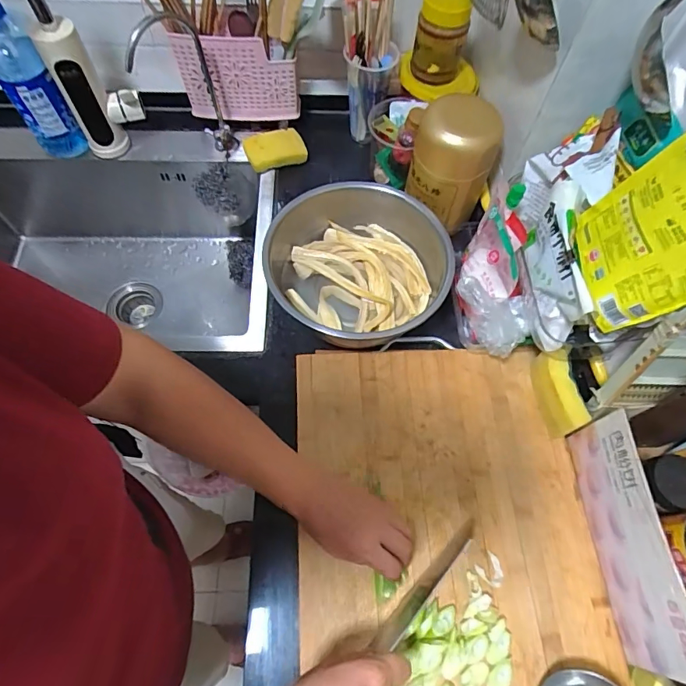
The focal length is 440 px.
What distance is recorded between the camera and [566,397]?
20.44 inches

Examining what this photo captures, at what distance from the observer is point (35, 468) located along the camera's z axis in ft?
0.766

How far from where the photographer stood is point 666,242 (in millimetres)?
411

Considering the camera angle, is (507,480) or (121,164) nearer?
(507,480)

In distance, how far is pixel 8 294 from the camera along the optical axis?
0.267m

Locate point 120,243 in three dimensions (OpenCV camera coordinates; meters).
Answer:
(-0.455, -0.203, 0.906)

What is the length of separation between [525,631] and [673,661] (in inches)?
5.04

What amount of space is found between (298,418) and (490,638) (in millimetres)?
318

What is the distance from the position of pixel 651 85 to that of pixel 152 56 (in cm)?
71.6

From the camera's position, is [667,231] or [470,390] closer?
[667,231]

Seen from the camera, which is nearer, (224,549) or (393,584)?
(393,584)

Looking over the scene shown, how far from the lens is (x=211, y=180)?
72.0 cm

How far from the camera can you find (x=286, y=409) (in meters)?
0.582

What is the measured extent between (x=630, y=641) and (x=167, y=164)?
909 millimetres

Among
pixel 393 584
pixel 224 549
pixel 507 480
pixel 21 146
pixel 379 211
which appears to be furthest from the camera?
pixel 224 549

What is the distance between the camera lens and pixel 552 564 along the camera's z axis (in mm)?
500

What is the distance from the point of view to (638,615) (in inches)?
17.33

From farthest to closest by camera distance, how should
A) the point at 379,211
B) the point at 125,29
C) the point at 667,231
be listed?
1. the point at 125,29
2. the point at 379,211
3. the point at 667,231

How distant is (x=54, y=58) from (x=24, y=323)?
0.543 meters

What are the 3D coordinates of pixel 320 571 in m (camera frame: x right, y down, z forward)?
(-0.025, 0.257, 0.500)

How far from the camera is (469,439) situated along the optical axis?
1.839 feet

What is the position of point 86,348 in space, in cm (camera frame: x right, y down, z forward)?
(-17.8, 0.4, 30.7)

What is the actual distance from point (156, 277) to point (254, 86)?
1.348 feet
